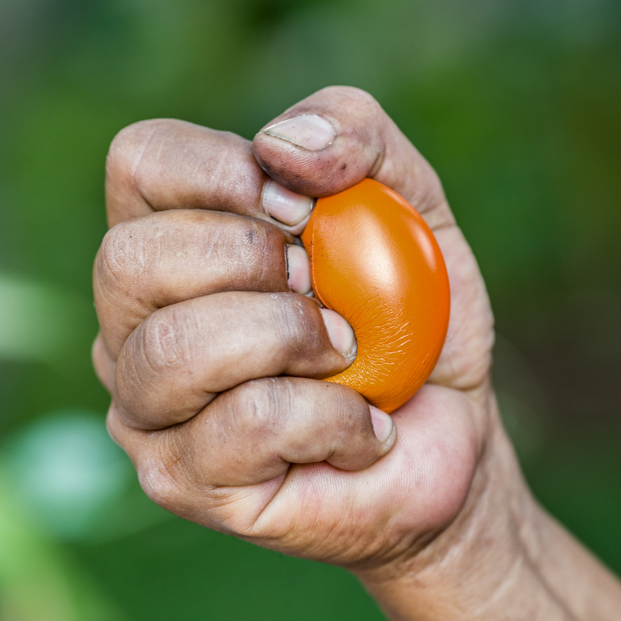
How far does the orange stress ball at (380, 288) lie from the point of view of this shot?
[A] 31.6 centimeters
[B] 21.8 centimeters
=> B
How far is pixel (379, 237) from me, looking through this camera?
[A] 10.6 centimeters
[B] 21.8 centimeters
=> B
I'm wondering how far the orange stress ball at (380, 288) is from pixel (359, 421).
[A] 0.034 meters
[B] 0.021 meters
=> A
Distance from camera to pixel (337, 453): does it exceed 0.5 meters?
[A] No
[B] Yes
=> A
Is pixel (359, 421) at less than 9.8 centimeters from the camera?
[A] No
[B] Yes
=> A
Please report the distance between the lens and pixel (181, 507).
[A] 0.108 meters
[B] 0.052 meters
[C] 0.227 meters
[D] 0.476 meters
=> C
